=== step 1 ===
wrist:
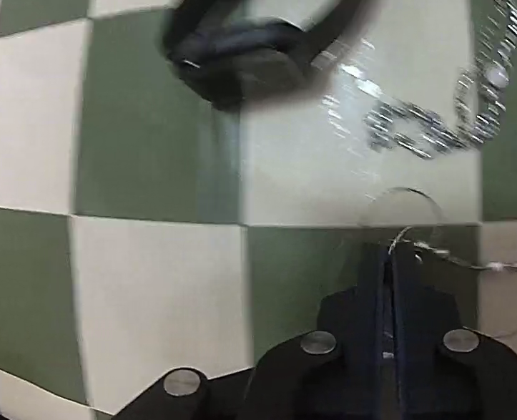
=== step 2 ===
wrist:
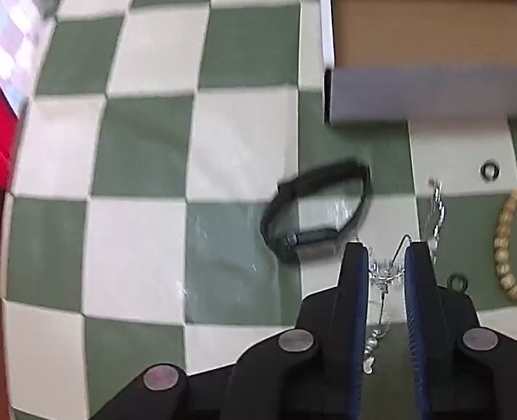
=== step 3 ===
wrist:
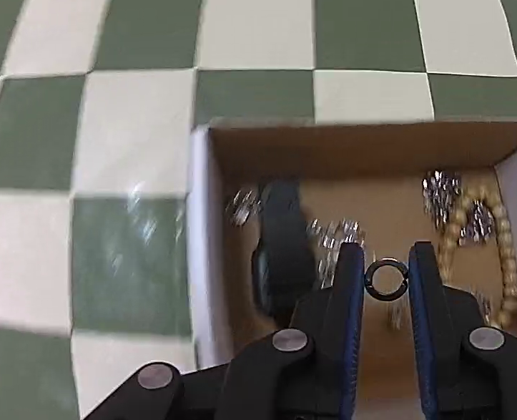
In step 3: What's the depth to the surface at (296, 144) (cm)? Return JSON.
{"estimate_cm": 19.9}
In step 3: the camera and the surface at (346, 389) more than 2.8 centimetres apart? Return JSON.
{"estimate": true}
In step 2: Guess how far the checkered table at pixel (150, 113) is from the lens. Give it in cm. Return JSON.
{"estimate_cm": 30.9}
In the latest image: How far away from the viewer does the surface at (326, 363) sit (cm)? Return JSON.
{"estimate_cm": 7.5}
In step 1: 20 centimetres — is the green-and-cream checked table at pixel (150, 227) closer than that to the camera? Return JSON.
{"estimate": true}
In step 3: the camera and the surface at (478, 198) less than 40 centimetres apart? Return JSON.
{"estimate": true}
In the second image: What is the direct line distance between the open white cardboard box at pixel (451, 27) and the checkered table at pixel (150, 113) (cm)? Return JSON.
{"estimate_cm": 23.9}
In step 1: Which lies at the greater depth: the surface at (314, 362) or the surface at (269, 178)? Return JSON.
{"estimate": "surface at (269, 178)"}
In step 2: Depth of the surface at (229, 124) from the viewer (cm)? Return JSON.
{"estimate_cm": 29.9}
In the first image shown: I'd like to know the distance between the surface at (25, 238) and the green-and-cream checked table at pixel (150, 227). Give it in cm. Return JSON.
{"estimate_cm": 7.0}
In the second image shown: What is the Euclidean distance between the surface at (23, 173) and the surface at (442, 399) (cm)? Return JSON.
{"estimate_cm": 33.3}
